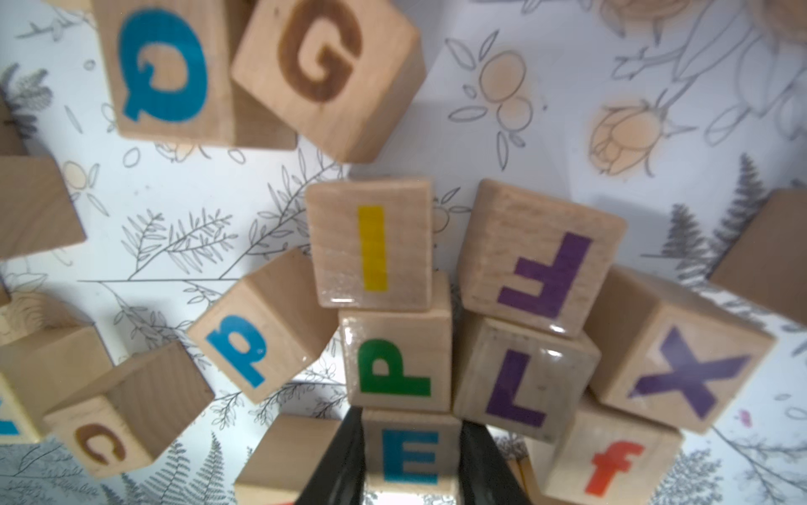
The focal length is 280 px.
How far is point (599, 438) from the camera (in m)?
0.075
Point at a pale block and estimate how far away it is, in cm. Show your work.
Position in the image: (368, 218)
Edge pixels: (369, 181), (369, 309)
Span in the image = 309 - 181 = 128 px
Physical span ~ 2.9 cm
Distance = focal length * physical span / span in the image = 280 * 2.9 / 128 = 6.3 cm
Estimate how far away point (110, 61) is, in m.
0.063
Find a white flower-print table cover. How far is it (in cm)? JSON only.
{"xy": [634, 107], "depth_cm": 7.9}
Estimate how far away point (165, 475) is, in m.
0.146
